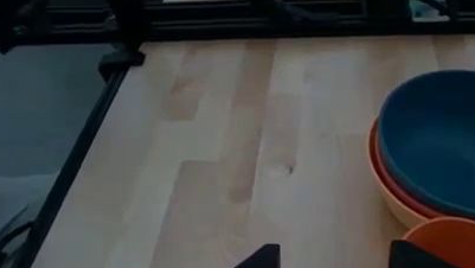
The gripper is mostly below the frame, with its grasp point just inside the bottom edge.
### Distance from the end of the fingers to the orange bowl at pixel [409, 211], please.
1. 70.3 cm 2. 29.8 cm 3. 45.8 cm 4. 19.4 cm
4.

